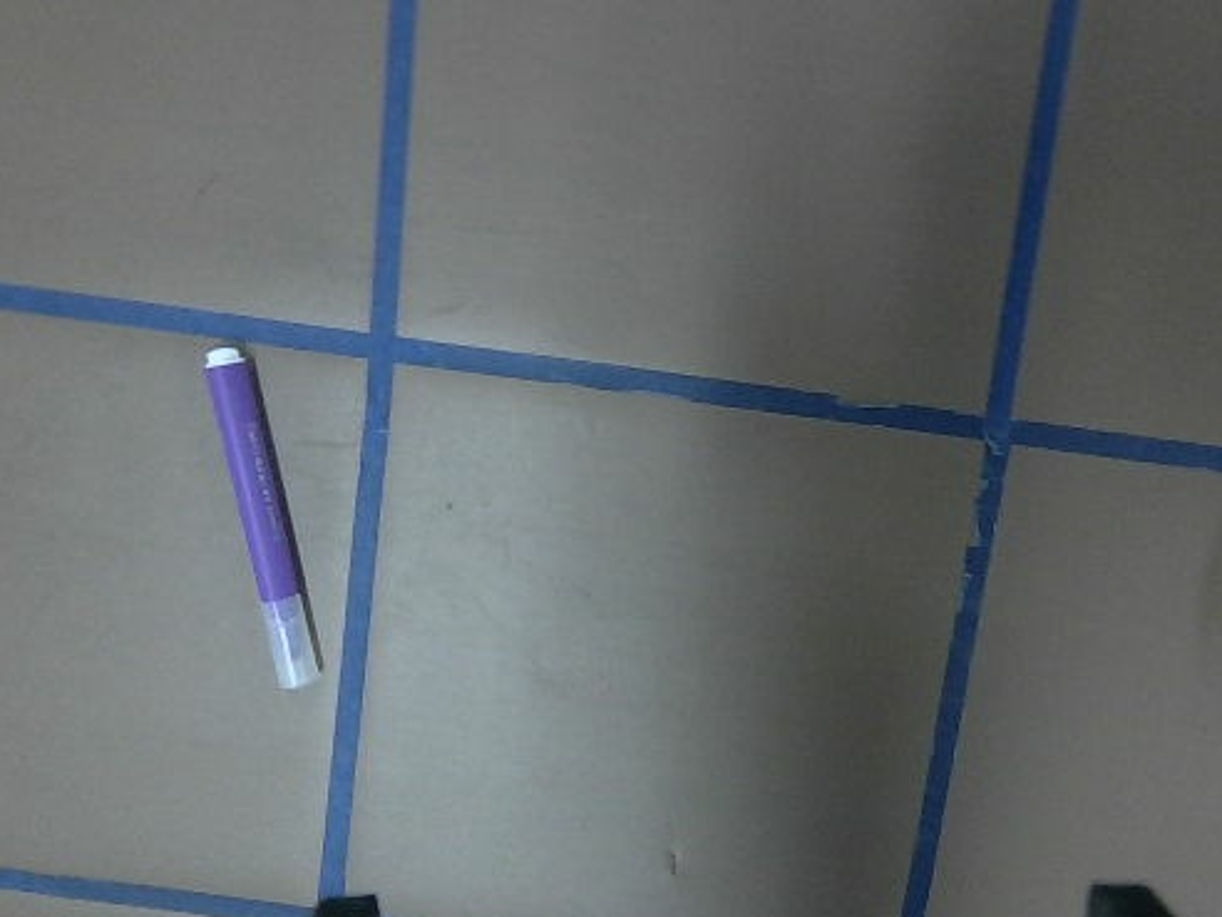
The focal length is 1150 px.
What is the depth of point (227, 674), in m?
0.464
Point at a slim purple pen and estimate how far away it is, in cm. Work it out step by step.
Location: (229, 374)
Opposite edges: (224, 349), (304, 685)
Size in the image = sqrt((304 - 224)**2 + (685 - 349)**2) = 345 px
Real size ~ 13.5 cm
Depth = focal length * real size / size in the image = 1150 * 13.5 / 345 = 45.0 cm
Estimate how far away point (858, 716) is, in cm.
46.9
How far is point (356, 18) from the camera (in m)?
0.423
